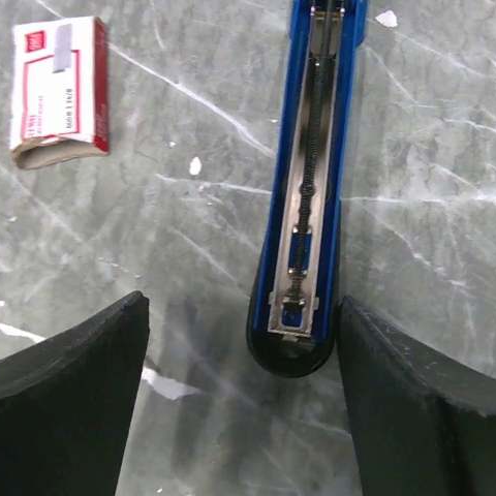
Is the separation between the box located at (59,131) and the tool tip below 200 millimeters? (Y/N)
Y.
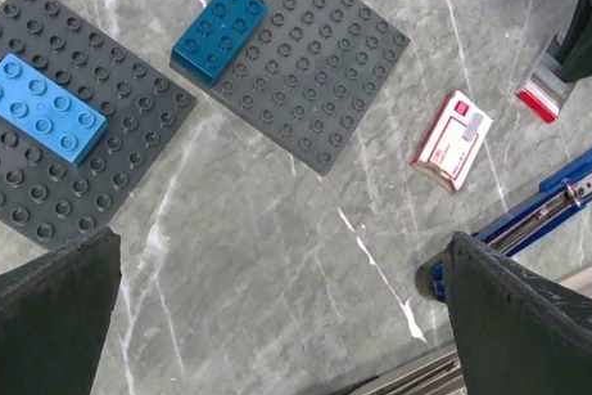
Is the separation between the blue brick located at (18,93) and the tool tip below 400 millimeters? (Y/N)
Y.
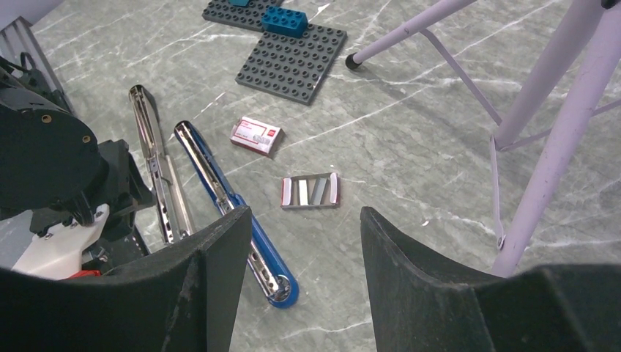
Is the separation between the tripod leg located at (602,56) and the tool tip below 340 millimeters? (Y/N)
Y.
